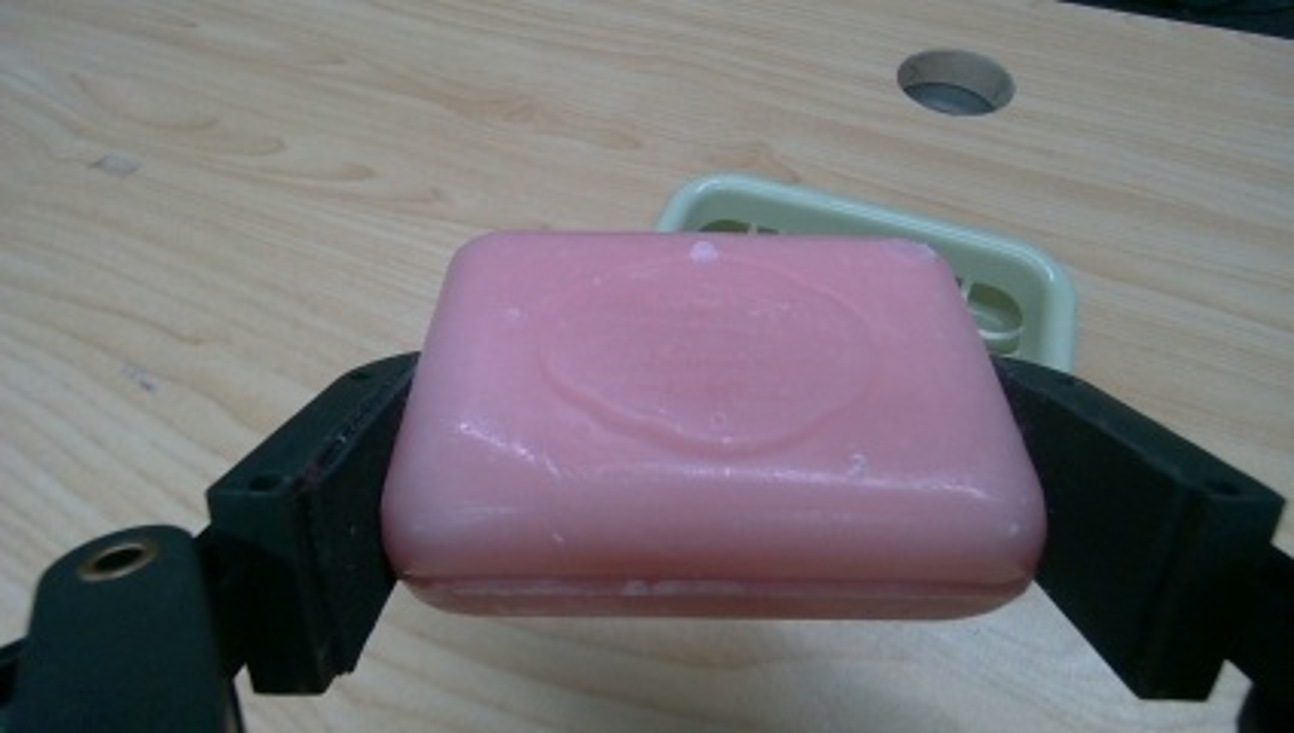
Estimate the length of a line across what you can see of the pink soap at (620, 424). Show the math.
Real size ≈ 7.1 cm
Edge pixels: (405, 421), (1015, 430)
Apparent size = √((1015 − 405)² + (430 − 421)²) = 610 px
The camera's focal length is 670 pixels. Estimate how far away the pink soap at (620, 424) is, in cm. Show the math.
Distance = focal length × real size ÷ apparent size = 670 × 7.1 ÷ 610 = 7.8 cm
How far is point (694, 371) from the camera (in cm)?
8.0
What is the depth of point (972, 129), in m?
0.275
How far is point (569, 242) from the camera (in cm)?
9.5
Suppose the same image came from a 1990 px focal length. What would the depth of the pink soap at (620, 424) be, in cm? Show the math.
Distance = focal length × real size ÷ apparent size = 1990 × 7.1 ÷ 610 = 23.2 cm
